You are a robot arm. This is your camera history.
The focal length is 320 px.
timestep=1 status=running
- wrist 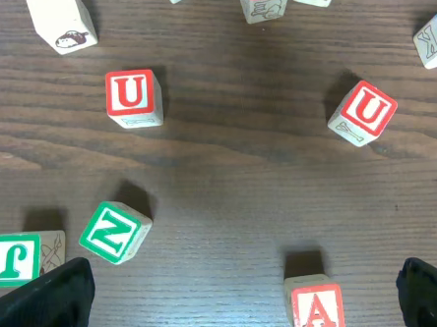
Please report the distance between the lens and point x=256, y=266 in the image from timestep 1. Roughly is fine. Roughly 22 centimetres.
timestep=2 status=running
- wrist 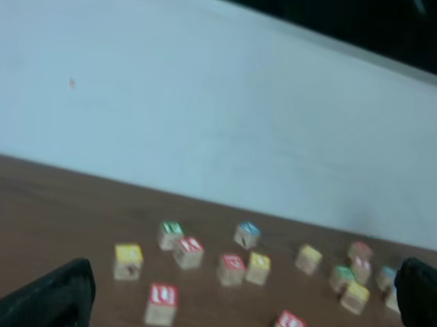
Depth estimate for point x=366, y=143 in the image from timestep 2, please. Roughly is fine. Roughly 64 centimetres.
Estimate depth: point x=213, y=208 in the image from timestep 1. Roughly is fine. Roughly 23 centimetres.
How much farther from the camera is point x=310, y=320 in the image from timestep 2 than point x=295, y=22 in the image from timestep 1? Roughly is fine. 19 centimetres.
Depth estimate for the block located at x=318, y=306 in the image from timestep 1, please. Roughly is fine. Roughly 19 centimetres.
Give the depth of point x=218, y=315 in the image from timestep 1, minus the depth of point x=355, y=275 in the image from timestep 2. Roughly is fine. -32 centimetres.
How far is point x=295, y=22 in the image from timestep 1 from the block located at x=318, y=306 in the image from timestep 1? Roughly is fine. Roughly 21 centimetres.
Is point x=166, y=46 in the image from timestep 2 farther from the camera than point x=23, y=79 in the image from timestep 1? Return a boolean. True
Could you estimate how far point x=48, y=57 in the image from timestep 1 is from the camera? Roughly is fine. Roughly 25 centimetres.
